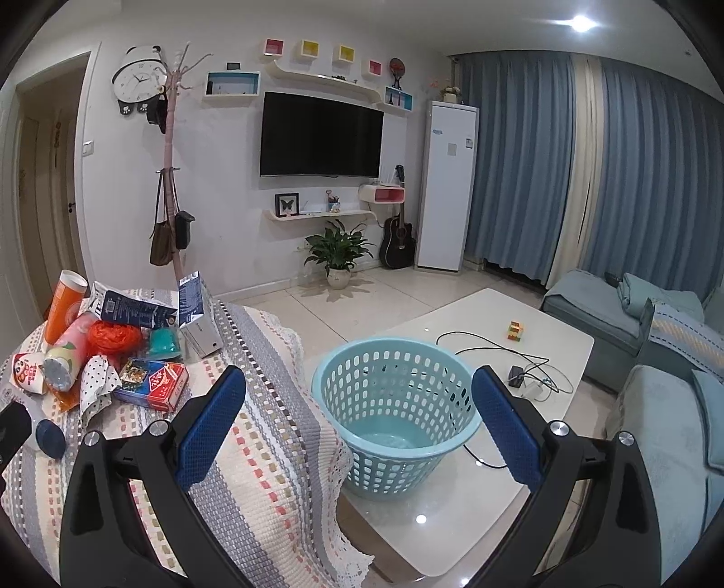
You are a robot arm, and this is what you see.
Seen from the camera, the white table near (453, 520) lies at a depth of 0.379 m.
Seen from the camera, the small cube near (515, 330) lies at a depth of 0.975 m.
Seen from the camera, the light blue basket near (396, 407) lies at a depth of 0.556 m.
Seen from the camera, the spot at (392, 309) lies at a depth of 2.002 m.
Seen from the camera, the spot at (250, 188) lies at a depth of 1.720 m.
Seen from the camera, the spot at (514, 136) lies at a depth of 2.111 m.
